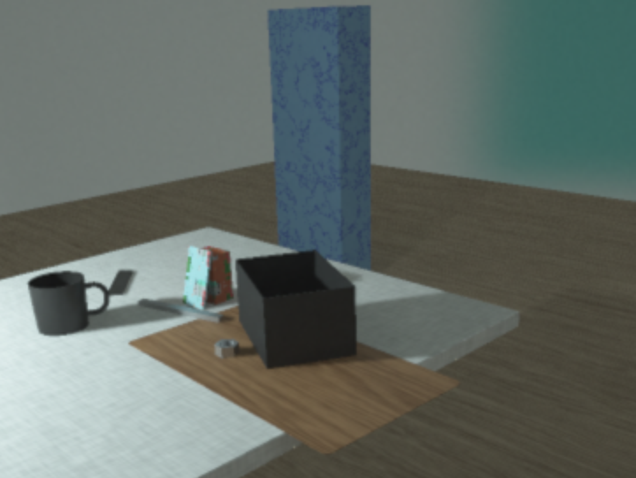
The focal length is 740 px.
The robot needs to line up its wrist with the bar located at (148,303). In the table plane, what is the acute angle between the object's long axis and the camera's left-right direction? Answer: 30 deg
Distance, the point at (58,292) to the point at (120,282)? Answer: 263mm
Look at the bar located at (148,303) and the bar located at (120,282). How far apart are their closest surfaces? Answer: 70mm
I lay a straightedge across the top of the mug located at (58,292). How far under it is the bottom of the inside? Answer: 78mm
